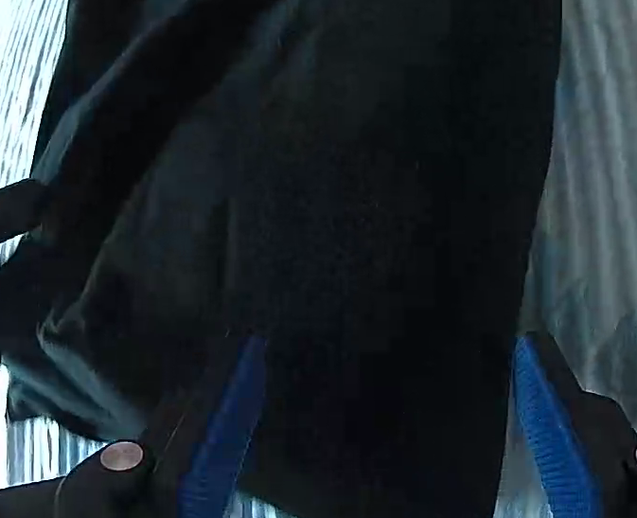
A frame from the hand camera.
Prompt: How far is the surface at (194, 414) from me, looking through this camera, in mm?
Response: 92 millimeters

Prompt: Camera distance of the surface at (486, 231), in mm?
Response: 153 millimeters

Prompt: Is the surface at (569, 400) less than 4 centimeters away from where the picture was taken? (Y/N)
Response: N

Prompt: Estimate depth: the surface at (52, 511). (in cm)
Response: 7.5 centimeters

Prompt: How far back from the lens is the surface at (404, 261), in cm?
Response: 15.0 centimeters

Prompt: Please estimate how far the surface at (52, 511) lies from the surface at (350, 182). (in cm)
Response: 10.9 centimeters

